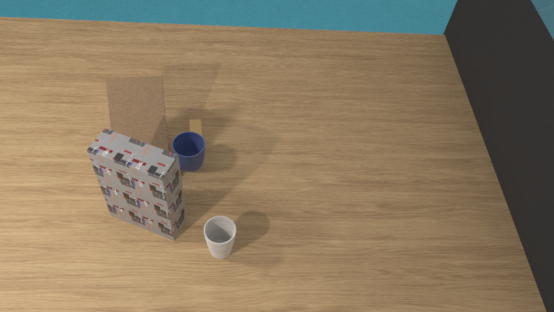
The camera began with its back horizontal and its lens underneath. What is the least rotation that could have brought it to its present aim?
38 deg
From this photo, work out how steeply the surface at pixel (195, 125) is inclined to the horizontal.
0 deg
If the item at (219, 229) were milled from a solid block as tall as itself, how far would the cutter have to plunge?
81 mm
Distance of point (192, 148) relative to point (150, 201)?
265 mm
